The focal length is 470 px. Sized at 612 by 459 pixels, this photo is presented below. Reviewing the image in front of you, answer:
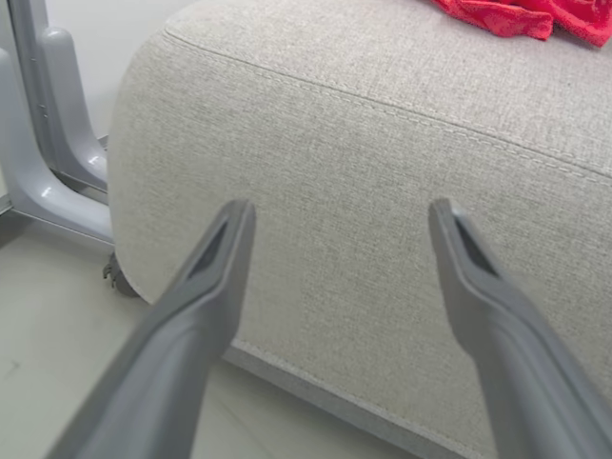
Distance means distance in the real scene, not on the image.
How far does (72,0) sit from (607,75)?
0.55 meters

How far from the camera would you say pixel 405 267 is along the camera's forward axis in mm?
262

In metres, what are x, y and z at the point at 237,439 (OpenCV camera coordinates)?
(-0.060, 0.189, 0.450)

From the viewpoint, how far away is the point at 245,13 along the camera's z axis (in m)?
0.31

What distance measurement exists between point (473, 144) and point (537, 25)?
4.67 inches

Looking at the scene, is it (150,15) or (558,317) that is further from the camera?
(150,15)

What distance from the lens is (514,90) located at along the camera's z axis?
242 millimetres

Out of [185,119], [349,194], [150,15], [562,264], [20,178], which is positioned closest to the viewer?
[562,264]

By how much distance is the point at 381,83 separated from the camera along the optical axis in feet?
0.84

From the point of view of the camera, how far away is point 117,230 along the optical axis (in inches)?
15.53

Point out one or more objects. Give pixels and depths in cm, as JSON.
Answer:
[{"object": "seat", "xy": [514, 232], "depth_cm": 22.9}]

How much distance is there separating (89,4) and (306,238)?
458mm

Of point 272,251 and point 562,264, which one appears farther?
point 272,251

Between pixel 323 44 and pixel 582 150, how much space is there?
0.528 ft

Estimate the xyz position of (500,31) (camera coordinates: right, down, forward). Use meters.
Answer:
(0.124, -0.127, 0.277)

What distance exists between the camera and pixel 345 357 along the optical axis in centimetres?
32.5

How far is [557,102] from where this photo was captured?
235 mm

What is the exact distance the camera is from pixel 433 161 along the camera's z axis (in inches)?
9.41
